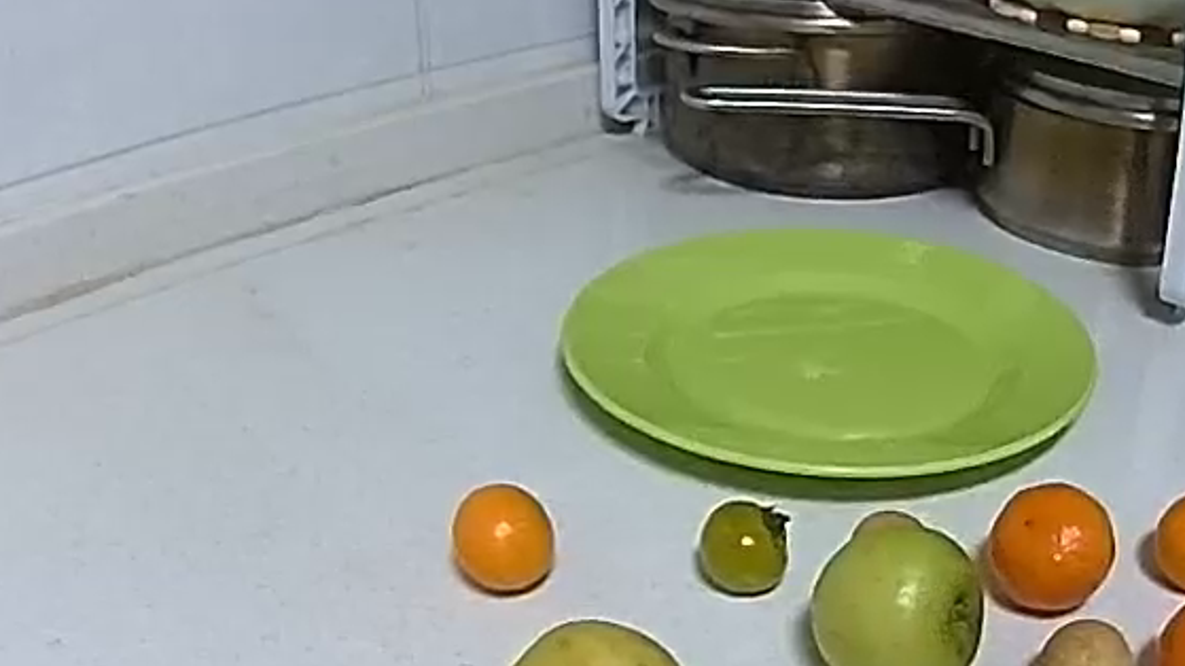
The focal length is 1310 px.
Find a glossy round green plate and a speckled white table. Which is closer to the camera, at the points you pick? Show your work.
Glossy round green plate: at (829, 361), depth ≈ 54.0 cm
Speckled white table: at (109, 605), depth ≈ 41.1 cm
Depths: 41.1 < 54.0
Closer: speckled white table
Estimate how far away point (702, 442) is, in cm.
45.8
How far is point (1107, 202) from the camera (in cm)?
62.9
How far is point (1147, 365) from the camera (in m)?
0.545
